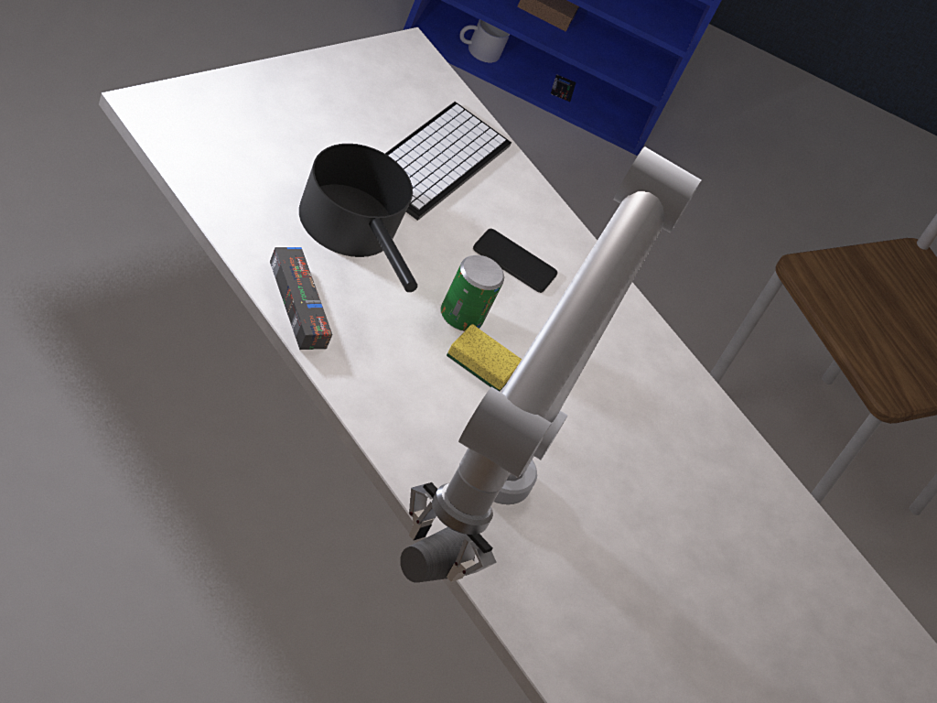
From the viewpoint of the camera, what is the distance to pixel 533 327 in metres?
3.248

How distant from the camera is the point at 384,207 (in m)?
3.314

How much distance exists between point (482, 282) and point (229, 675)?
36.20 inches

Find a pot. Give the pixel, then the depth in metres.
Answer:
[358,204], 3.298 metres

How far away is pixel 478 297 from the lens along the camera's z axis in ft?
10.251

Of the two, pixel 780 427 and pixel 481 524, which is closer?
pixel 481 524

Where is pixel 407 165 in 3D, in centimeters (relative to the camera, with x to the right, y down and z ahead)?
(-10.4, -31.9, 338.9)

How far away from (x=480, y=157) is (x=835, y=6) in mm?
2097

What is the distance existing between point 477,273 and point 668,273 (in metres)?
1.591

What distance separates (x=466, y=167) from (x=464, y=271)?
369 millimetres

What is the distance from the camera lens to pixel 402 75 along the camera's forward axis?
11.705ft

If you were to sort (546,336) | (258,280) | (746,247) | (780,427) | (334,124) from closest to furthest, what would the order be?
(546,336), (258,280), (334,124), (780,427), (746,247)

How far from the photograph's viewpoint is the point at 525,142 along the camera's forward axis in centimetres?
479.4

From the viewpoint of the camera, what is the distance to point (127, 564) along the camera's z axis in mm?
3613

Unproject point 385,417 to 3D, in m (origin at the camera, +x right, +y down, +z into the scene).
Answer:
(-0.126, 0.101, 3.010)

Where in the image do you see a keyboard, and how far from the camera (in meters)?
[446,156], 3.436 meters

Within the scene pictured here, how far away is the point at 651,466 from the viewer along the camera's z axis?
3.128m

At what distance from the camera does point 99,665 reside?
345.4cm

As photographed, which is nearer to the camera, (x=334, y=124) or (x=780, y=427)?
(x=334, y=124)
